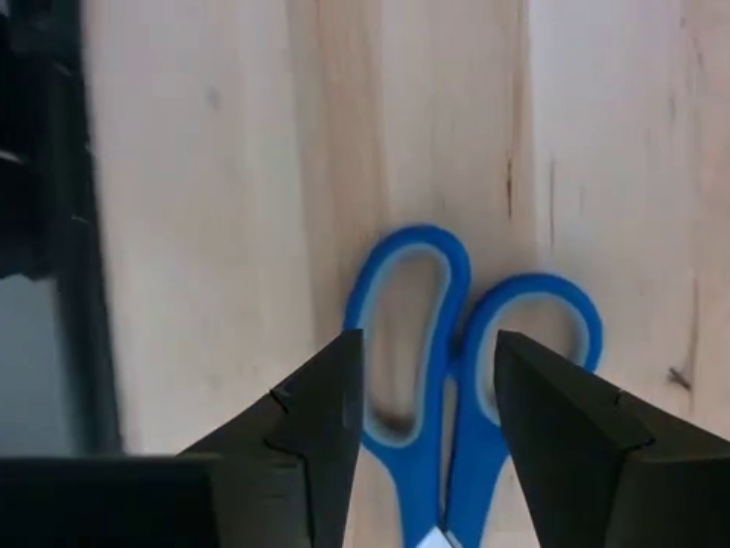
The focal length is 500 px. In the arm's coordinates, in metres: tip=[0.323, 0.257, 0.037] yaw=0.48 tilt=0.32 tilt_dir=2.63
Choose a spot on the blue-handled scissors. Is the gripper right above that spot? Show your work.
Blue-handled scissors: at (469, 411)
Going straight down, the gripper lands at: (449, 325)
Offset right in the picture ≈ 0.006 m
Offset up in the picture ≈ -0.025 m
Picture right, in the arm's axes = (cos(yaw), sin(yaw)) = (cos(0.48), sin(0.48)) = (0.887, 0.462)
Picture up, in the arm's axes = (-sin(yaw), cos(yaw)) = (-0.462, 0.887)
Move = offset right × picture right + offset up × picture up = 0.006 × (0.887, 0.462) + (-0.025) × (-0.462, 0.887) = (0.017, -0.019) m
Goal = tip + move = (0.323, 0.257) + (0.017, -0.019) = (0.340, 0.238) m
Length of the move = √(0.017² + (-0.019)²) = 0.025 m
Lined up (within 0.02 m)? 0.025 ≥ 0.02, so no
